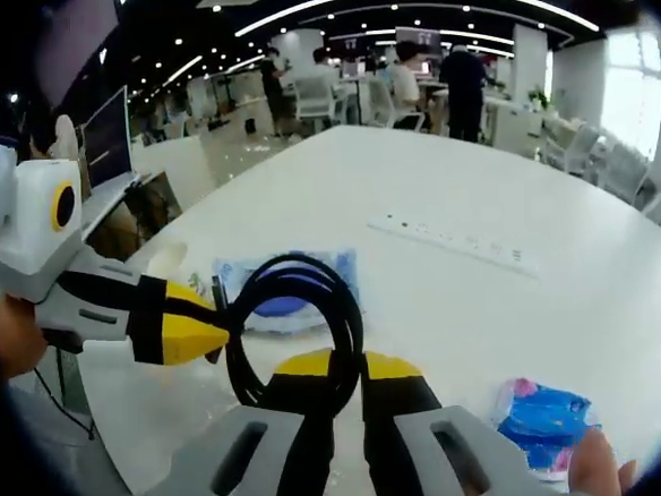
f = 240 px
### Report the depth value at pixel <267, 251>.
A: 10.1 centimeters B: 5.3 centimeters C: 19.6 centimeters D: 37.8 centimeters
D

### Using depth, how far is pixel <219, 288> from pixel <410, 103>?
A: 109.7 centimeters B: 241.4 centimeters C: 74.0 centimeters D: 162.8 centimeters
B

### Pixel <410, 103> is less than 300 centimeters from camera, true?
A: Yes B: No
A

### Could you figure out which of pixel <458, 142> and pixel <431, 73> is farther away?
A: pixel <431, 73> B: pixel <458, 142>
A

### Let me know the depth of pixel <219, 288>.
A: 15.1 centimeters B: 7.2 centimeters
A

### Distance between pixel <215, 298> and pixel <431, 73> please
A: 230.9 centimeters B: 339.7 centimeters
B

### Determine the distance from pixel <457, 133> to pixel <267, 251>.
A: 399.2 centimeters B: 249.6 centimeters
B

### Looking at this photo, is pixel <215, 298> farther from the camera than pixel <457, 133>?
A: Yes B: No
B

